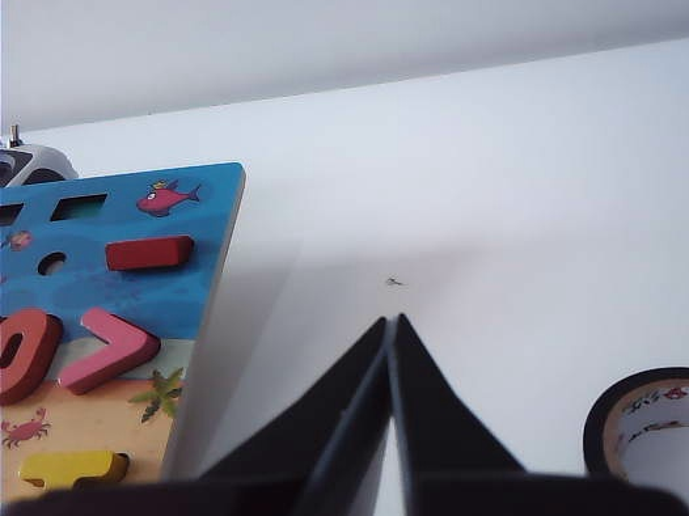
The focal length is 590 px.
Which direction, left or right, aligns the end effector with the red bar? left
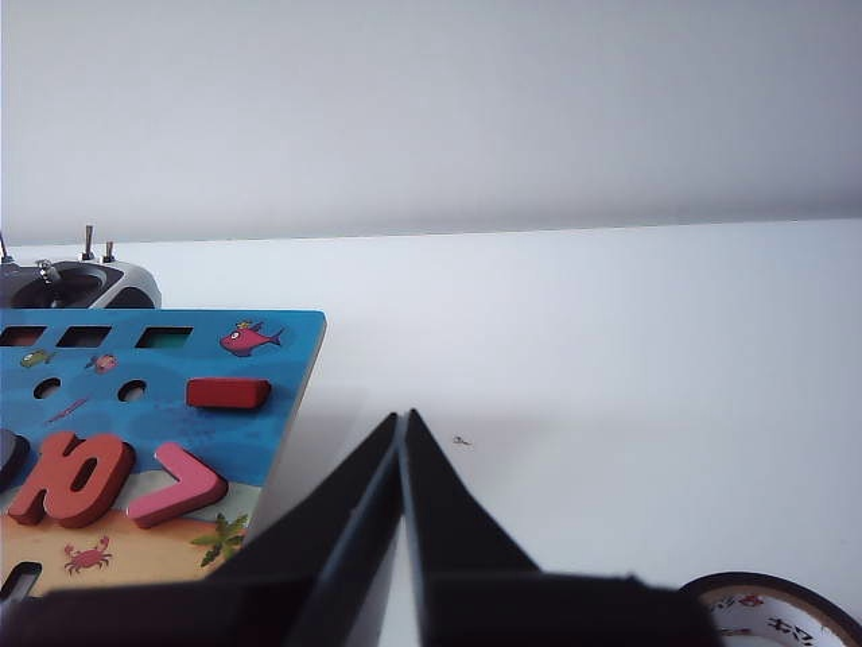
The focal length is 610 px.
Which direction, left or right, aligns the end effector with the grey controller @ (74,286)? left
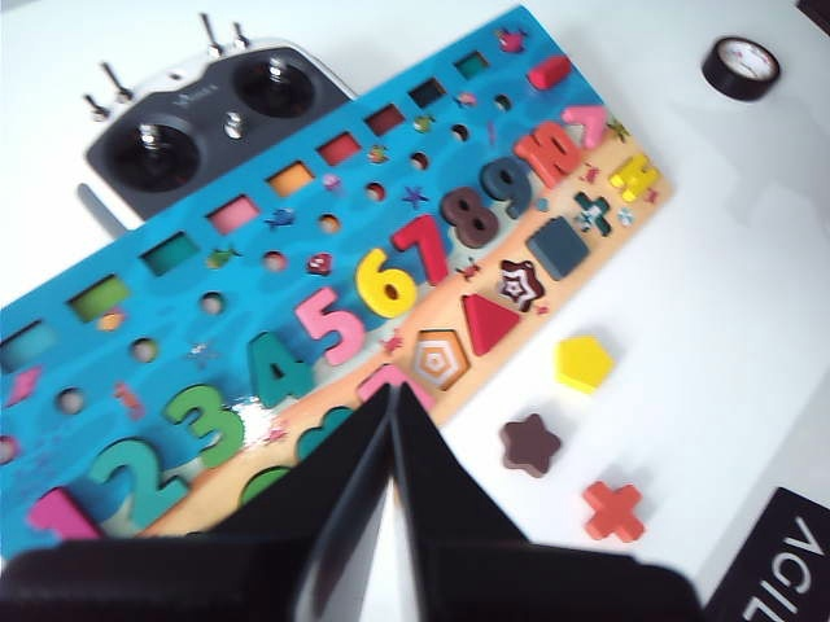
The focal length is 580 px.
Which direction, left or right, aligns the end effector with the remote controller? left
